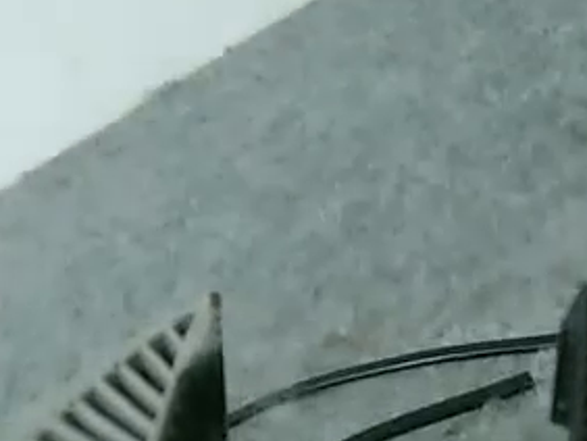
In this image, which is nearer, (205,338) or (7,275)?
(205,338)

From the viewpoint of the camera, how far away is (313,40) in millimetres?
472

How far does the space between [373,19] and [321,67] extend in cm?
4.0

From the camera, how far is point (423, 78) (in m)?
0.41

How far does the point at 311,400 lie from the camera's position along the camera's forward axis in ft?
1.00

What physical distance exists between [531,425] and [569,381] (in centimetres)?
16.4

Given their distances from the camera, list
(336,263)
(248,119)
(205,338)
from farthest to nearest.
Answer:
(248,119) > (336,263) > (205,338)

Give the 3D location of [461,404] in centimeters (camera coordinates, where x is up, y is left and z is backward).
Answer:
(-5.3, -4.9, -27.6)

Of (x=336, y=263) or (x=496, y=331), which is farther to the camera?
(x=336, y=263)

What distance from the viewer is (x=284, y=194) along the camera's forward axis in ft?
1.27

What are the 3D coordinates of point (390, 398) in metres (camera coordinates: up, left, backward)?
(-0.054, -0.030, -0.292)

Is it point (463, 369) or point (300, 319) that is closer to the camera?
point (463, 369)

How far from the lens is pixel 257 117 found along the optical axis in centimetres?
44.0

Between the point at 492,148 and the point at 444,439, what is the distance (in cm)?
12.8

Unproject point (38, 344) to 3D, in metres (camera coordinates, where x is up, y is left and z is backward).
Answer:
(-0.049, 0.100, -0.379)

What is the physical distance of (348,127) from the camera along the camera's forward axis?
40.5 cm

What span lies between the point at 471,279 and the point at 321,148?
113 millimetres

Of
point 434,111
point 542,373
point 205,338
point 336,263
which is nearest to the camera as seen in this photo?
point 205,338

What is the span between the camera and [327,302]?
33.3 centimetres

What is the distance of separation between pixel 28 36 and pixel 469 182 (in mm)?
235

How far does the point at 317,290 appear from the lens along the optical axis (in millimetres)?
340

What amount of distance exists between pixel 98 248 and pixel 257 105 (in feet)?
0.33

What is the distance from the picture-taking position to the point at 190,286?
1.212ft
